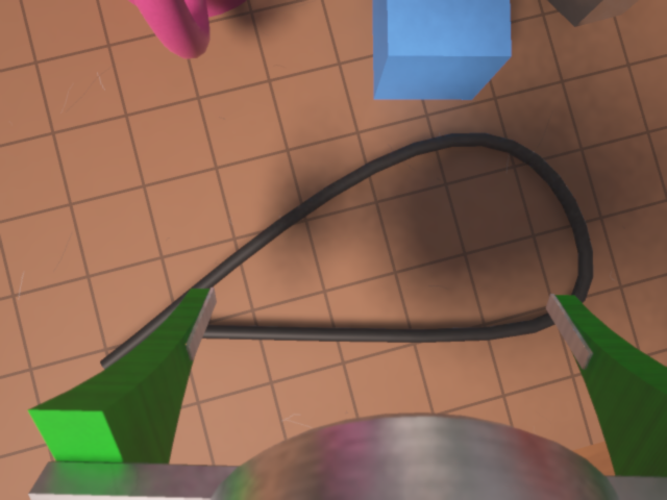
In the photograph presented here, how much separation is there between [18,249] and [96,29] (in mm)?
82

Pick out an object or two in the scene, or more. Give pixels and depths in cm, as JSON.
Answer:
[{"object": "block", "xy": [438, 47], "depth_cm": 12.6}]

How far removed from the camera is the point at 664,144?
0.16 meters

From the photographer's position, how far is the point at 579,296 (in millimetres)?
152

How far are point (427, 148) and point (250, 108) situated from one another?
64 mm

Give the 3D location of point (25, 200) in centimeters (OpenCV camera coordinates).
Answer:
(-10.7, -1.7, 15.2)

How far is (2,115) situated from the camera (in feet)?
0.50

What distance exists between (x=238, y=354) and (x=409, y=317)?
0.06 meters

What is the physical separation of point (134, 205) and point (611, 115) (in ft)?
0.57

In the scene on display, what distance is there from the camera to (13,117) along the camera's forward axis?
15.3 cm

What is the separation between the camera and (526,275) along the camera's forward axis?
0.514 ft

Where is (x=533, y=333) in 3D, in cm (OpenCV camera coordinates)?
(7.1, 3.0, 15.6)

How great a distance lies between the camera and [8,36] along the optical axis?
0.505ft

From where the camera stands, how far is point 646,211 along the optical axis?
0.16m

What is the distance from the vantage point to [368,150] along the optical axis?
0.16m
